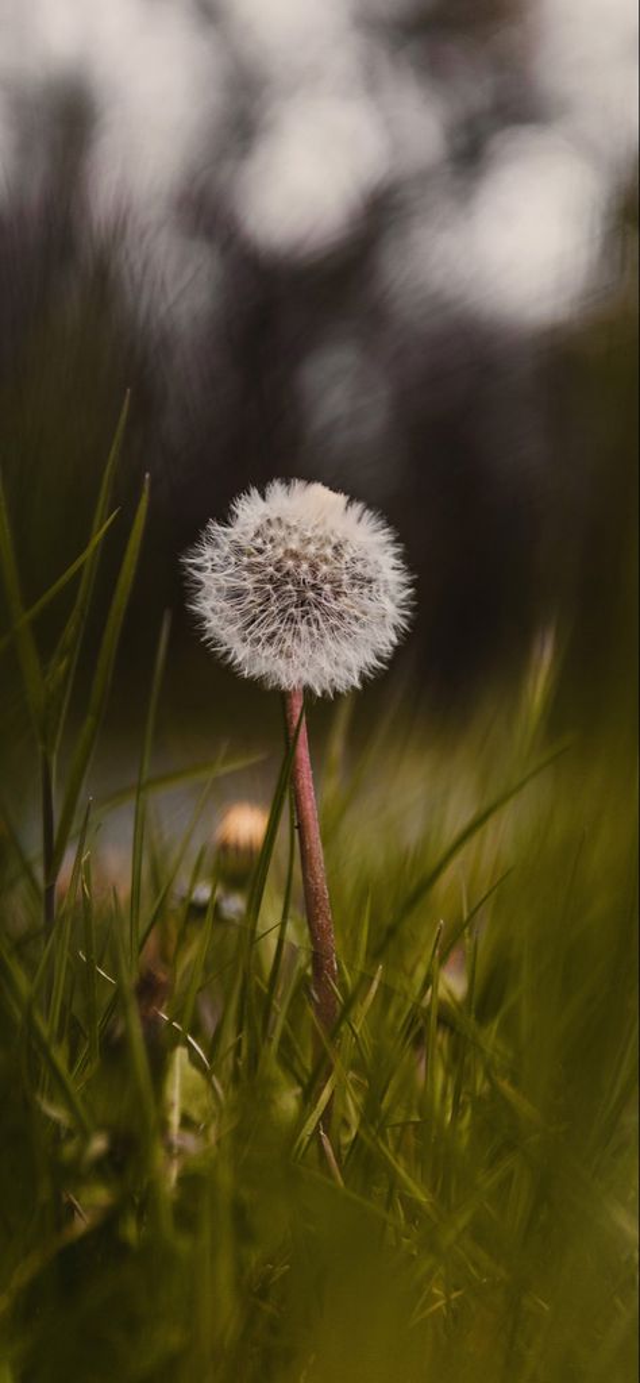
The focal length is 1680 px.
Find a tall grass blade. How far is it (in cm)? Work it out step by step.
Position in the image: (100, 682)
Edges: (53, 870), (147, 477)
Span in pixels = √((147 − 53)² + (870 − 477)²) = 404 px
Physical span ≈ 6.8 cm
Distance = focal length × physical span ÷ span in pixels = 1680 × 6.8 ÷ 404 = 28.3 cm
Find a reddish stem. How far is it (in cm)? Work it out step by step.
Position in the image: (312, 867)
Edges: (296, 688), (330, 1031)
Span in pixels = √((330 − 296)² + (1031 − 688)²) = 345 px
Physical span ≈ 7.0 cm
Distance = focal length × physical span ÷ span in pixels = 1680 × 7.0 ÷ 345 = 34.1 cm
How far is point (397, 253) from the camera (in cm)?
42.5
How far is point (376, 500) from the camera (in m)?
0.43
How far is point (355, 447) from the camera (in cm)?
41.4
